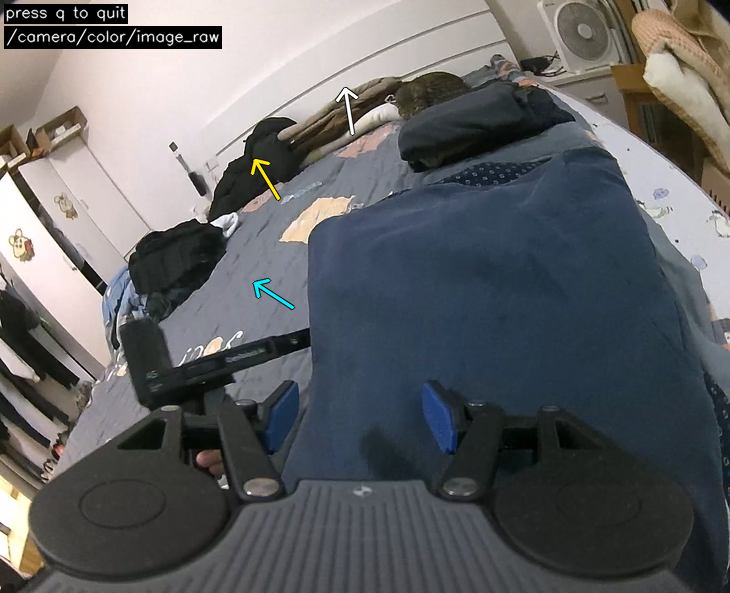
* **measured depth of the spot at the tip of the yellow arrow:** 1433 millimetres.
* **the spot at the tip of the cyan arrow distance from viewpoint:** 723 millimetres.
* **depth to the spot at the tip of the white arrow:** 1402 millimetres.
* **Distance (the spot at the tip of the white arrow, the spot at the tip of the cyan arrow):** 1220 millimetres.
